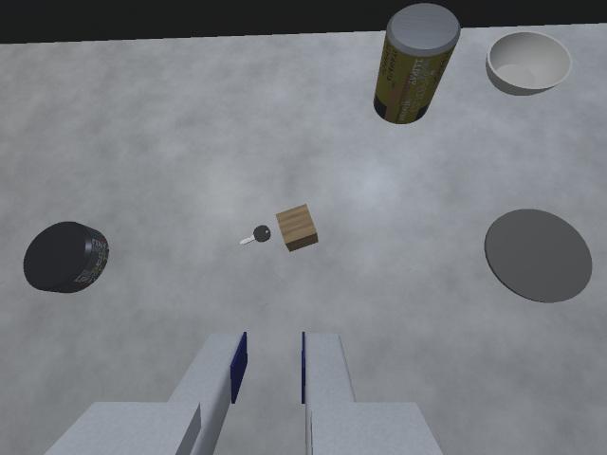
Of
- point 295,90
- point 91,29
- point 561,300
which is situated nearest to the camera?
point 561,300

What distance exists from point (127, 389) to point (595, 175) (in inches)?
23.16

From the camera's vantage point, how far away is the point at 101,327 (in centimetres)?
33.0

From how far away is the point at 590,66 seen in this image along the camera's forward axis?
14.93 inches

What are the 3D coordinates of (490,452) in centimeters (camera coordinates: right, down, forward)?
(17.2, 20.7, 25.6)

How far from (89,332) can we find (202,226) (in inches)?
7.01

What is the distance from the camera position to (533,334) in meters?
0.284

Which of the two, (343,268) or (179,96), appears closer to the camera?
(343,268)

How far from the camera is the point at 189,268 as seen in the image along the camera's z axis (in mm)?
343

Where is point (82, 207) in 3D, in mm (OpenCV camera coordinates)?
(-306, -28, 387)

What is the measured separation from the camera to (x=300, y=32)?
1626 millimetres

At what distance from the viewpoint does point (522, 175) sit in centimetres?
33.9

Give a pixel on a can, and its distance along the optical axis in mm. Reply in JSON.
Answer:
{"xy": [413, 61], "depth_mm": 286}

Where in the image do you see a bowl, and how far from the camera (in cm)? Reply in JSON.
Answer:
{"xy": [527, 63], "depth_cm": 38.3}

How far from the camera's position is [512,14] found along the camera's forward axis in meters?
1.510

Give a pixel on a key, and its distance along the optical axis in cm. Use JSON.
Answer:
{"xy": [258, 235], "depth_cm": 34.4}

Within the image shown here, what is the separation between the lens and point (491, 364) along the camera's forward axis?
279mm

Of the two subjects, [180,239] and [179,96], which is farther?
[179,96]

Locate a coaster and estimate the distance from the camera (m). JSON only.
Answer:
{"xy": [538, 256], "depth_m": 0.303}

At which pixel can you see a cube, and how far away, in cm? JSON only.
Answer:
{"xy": [297, 227], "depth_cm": 30.7}

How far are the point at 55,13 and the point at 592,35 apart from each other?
2.867 metres

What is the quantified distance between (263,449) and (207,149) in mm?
366
